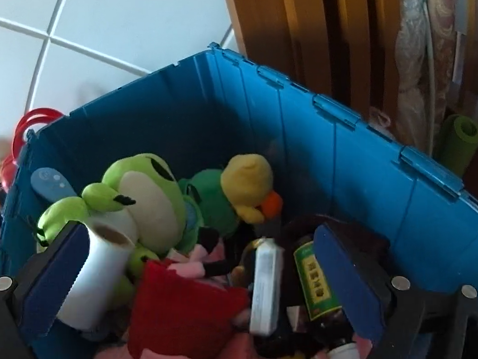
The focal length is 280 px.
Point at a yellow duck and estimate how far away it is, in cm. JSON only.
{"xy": [246, 179], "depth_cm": 40.4}
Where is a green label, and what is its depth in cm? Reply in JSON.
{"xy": [322, 302], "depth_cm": 20.6}
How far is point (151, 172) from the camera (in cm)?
33.6
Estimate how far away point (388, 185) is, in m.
0.209
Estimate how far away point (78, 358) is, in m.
0.223
